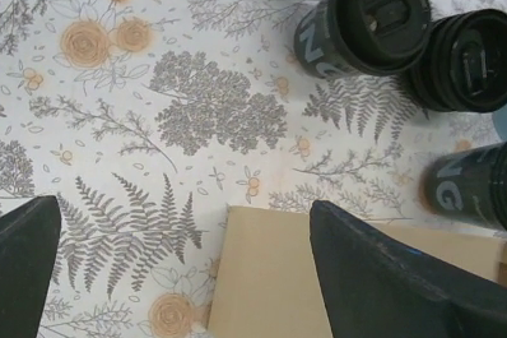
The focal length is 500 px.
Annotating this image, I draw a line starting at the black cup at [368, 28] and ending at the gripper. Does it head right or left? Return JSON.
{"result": "left"}
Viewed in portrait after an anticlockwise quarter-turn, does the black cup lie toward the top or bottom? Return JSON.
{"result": "top"}
